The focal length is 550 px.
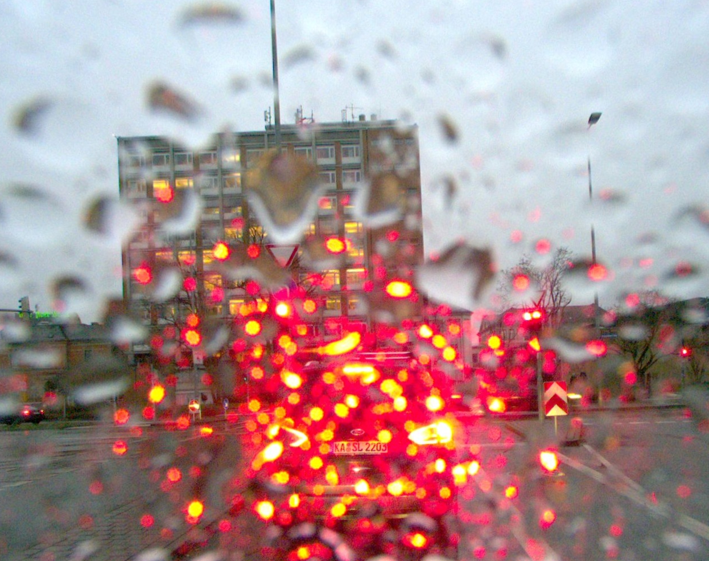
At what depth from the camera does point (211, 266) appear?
1291 centimetres

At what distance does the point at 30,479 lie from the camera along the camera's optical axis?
2098 inches

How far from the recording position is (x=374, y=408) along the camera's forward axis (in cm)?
475

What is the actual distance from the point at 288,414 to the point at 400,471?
1098mm

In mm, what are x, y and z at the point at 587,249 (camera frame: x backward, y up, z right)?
(-14889, 813, 6383)

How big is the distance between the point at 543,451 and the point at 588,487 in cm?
121

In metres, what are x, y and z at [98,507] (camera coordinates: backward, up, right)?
(-6.73, -2.77, -3.15)

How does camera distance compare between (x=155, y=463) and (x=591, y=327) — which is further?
(x=155, y=463)

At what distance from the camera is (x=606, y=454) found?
11.2 metres

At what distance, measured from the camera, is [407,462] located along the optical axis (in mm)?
4592

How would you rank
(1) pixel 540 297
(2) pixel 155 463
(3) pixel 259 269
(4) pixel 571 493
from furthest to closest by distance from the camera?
(2) pixel 155 463, (1) pixel 540 297, (3) pixel 259 269, (4) pixel 571 493

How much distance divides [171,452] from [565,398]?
22257mm

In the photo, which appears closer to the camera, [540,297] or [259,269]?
[259,269]

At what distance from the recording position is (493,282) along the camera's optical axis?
41.3ft

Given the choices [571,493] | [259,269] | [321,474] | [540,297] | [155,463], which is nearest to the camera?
[321,474]

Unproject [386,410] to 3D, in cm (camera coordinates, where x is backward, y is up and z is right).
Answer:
(-474, -113, 30)

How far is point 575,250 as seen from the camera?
15042mm

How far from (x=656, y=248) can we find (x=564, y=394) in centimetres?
360

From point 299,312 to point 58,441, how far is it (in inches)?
2074

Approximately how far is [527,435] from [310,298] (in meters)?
5.90

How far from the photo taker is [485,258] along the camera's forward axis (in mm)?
15658

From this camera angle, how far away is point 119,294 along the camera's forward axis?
80961mm

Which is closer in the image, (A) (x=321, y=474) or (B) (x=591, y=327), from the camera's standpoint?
(A) (x=321, y=474)
